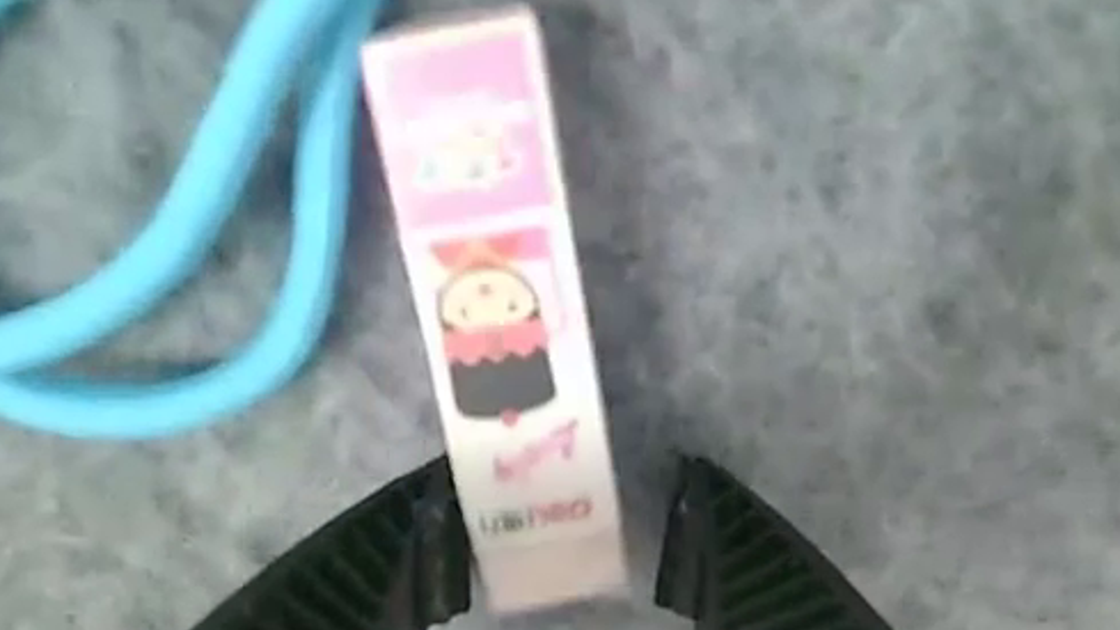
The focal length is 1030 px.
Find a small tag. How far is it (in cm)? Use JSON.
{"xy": [456, 88], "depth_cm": 9.4}
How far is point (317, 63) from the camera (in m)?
0.10
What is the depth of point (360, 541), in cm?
10.7
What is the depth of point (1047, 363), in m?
0.12
